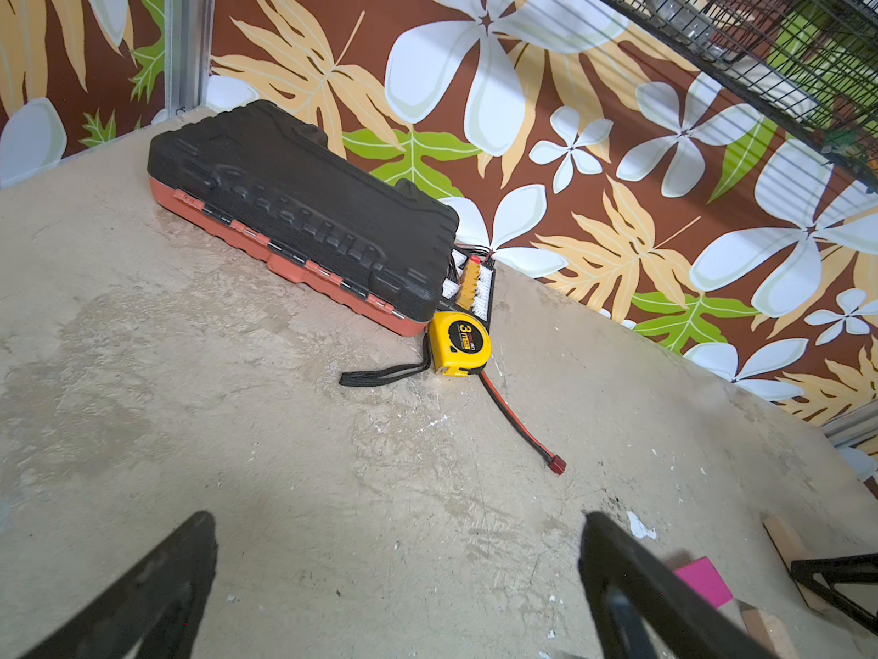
- In this photo, with respect to the yellow tape measure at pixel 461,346, does the black plastic tool case at pixel 252,161 appear left or right? Format: JSON
- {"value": "left"}
- When the yellow tape measure is moved to the black plastic tool case at pixel 252,161, is the motion up or down in the image? Format: JSON
- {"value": "up"}
- Does a forward move of 100 millimetres take the gripper's fingertips past the black plastic tool case at pixel 252,161? Format: JSON
- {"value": false}
